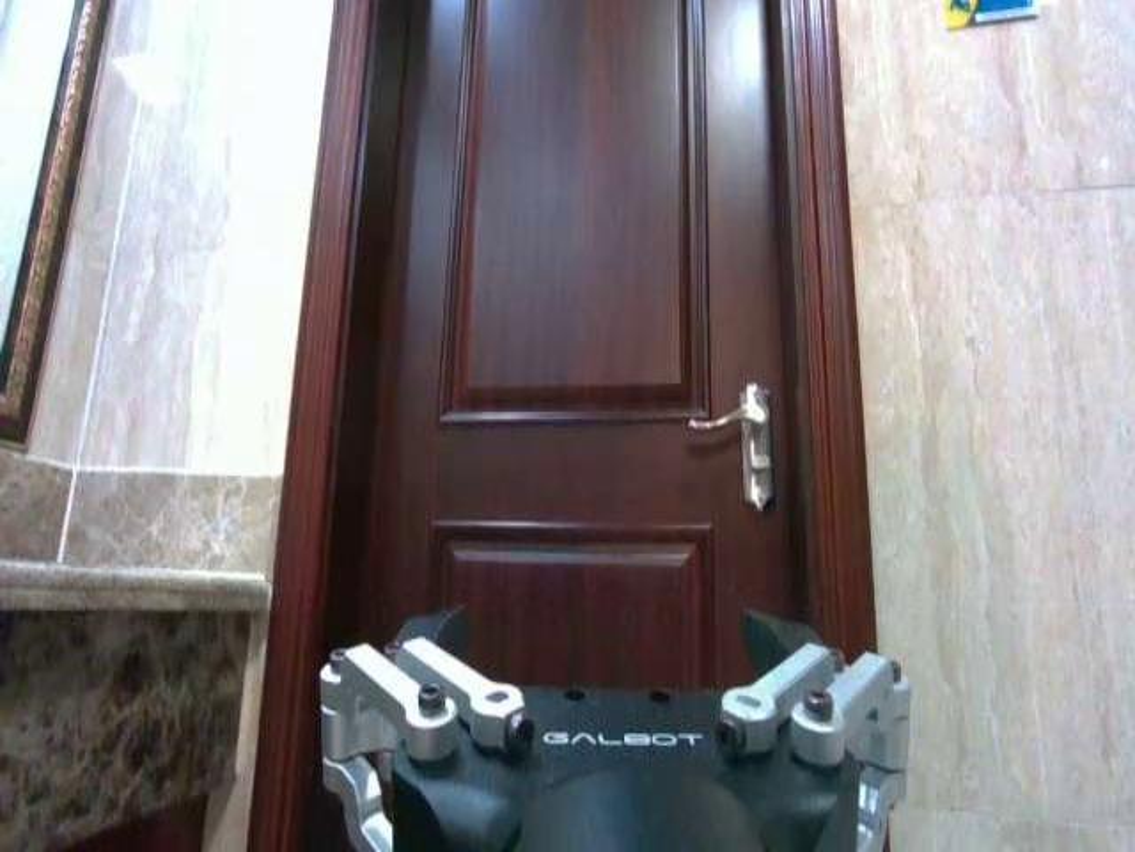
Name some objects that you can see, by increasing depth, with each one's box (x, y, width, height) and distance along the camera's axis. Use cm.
- marble countertop: [0, 559, 271, 53], 50.6 cm
- framed mirror: [0, 0, 110, 444], 92.6 cm
- dark brown wooden door: [356, 0, 446, 687], 97.2 cm

